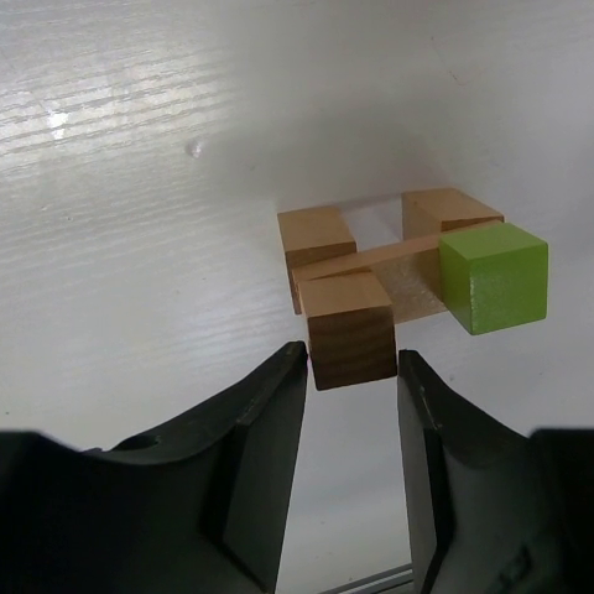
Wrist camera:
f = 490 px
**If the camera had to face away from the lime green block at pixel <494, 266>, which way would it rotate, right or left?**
left

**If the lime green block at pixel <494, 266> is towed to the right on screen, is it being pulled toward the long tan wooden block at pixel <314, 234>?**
no

